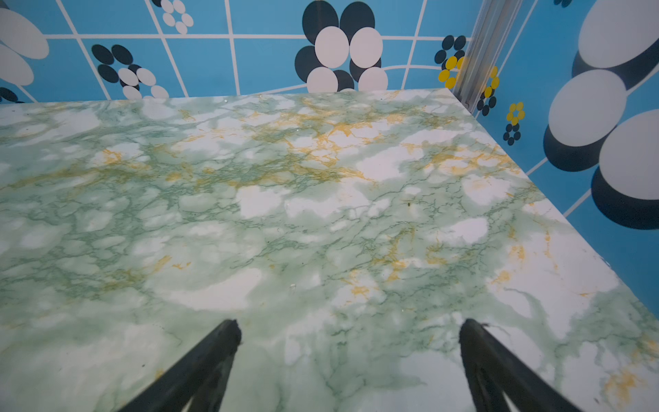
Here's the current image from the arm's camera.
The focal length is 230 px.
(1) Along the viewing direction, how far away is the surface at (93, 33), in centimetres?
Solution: 32.0
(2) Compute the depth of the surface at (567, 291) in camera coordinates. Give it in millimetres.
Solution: 184
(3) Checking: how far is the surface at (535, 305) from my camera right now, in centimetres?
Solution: 17.6
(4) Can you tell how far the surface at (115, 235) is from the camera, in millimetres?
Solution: 200
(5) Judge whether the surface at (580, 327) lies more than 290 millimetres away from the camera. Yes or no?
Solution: no
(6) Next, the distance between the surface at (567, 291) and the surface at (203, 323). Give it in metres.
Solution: 0.278
